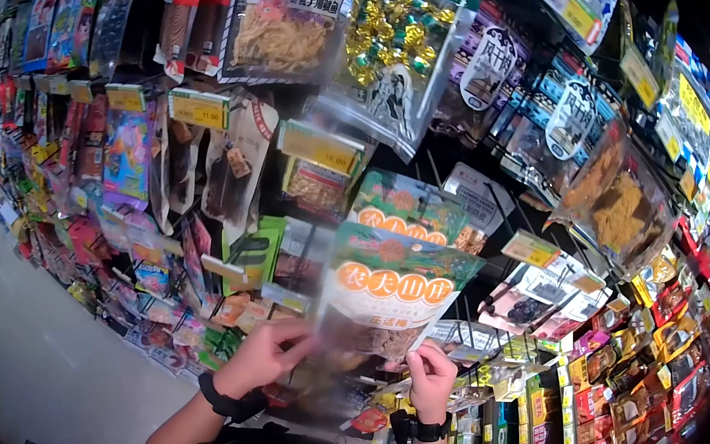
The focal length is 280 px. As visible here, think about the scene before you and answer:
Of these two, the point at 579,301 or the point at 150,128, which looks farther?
the point at 579,301

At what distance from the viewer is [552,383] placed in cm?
79.3

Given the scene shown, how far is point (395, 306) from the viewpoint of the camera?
301mm

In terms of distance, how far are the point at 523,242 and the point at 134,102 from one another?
0.546 m

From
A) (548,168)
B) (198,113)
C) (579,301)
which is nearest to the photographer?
(198,113)

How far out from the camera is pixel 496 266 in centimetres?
69.1

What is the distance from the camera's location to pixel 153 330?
1.015 m

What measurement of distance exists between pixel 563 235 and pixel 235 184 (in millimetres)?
645

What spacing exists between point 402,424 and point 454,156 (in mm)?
490

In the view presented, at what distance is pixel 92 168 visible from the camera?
15.92 inches

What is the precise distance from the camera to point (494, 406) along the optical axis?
3.342 ft

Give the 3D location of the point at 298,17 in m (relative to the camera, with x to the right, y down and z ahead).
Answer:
(-0.066, -0.265, 0.275)

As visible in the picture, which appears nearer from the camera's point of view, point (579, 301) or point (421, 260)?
point (421, 260)

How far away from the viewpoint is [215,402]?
0.278 m

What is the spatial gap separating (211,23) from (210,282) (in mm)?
552

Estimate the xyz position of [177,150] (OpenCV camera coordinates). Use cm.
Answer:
(-34.5, -14.5, 44.5)

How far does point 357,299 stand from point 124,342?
165.1 cm

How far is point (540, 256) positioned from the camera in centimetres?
30.9

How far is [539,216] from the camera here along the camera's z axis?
0.440m

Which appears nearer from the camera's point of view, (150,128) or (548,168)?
(548,168)

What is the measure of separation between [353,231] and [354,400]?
95.1cm

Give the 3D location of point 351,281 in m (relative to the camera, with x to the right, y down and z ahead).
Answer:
(-0.003, 0.062, 0.283)

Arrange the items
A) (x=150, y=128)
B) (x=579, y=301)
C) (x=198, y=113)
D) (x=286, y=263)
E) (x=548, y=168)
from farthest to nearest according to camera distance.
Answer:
(x=286, y=263), (x=579, y=301), (x=150, y=128), (x=548, y=168), (x=198, y=113)
